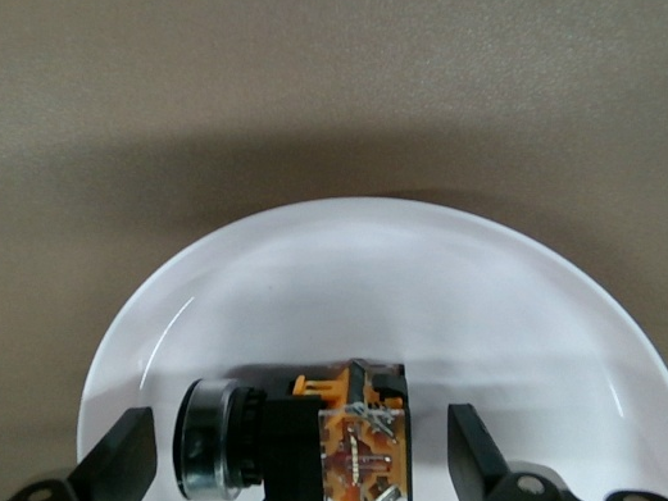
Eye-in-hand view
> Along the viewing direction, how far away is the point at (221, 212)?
15.5 centimeters.
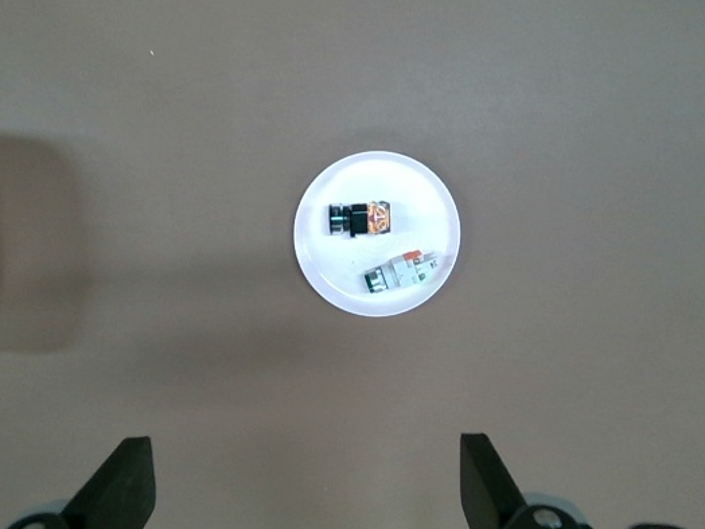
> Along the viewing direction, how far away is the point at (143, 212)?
59.2 centimeters.
